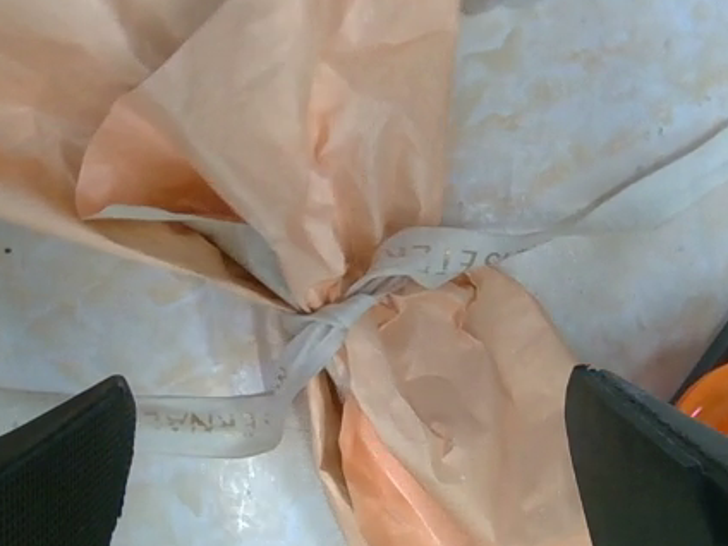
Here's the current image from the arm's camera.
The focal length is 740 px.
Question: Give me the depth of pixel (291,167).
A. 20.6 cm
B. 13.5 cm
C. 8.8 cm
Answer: A

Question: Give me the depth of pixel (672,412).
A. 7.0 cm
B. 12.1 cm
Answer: B

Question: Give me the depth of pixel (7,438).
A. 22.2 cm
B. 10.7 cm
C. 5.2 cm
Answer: B

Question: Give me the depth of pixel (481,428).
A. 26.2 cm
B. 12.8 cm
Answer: A

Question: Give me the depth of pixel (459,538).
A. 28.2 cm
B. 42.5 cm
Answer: A

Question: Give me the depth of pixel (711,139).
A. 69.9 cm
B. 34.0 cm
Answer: B

